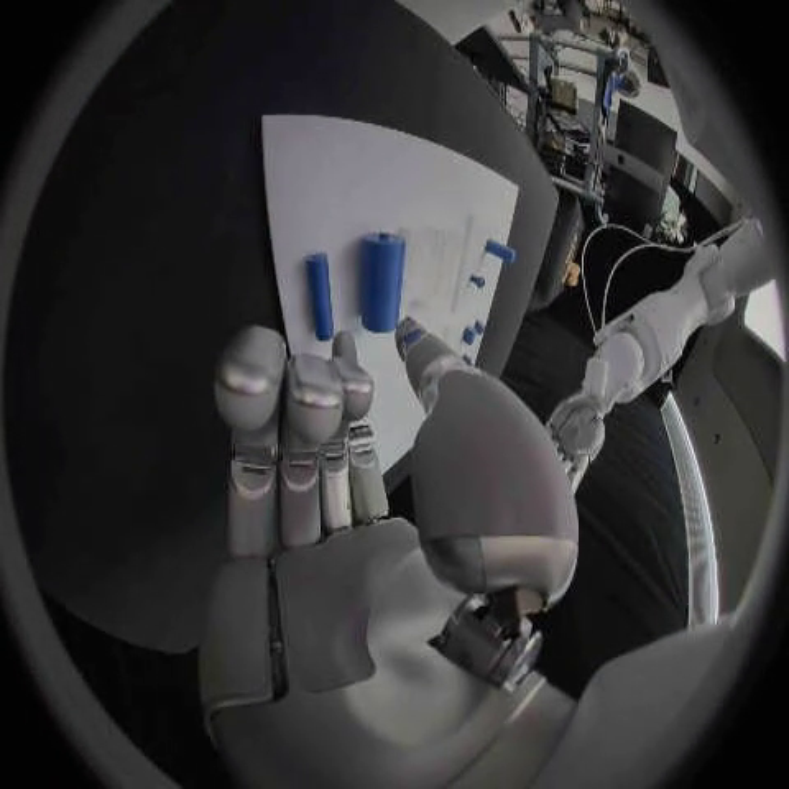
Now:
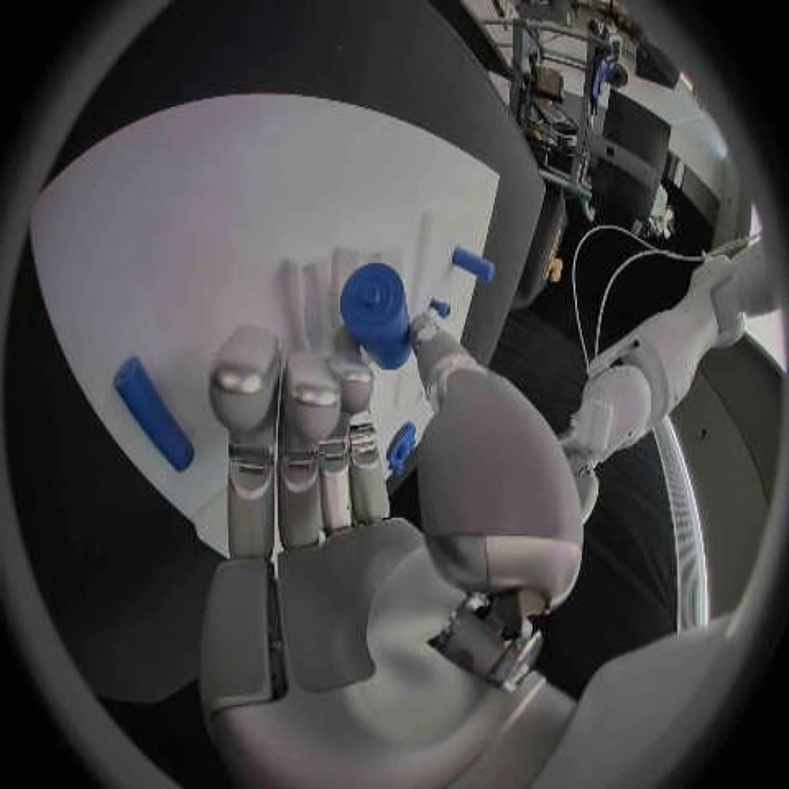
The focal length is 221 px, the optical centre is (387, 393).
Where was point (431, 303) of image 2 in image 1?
[470, 277]
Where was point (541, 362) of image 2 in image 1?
[557, 363]
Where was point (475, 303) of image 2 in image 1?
[502, 285]
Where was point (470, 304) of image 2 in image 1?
[497, 285]
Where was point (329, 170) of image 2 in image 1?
[425, 179]
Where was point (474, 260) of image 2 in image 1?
[500, 248]
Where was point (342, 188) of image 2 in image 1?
[429, 191]
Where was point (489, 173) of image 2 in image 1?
[510, 185]
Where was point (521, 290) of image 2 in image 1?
[539, 290]
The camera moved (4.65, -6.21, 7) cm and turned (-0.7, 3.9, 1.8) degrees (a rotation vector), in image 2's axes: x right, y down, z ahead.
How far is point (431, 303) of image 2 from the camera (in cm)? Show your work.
Match in image 1: (470, 277)
Lens distortion: too large to triangulate
Depth by eye: about 21.1 cm
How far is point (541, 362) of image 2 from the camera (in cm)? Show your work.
Match in image 1: (557, 363)
Lens distortion: too large to triangulate
Depth by eye: about 158.2 cm
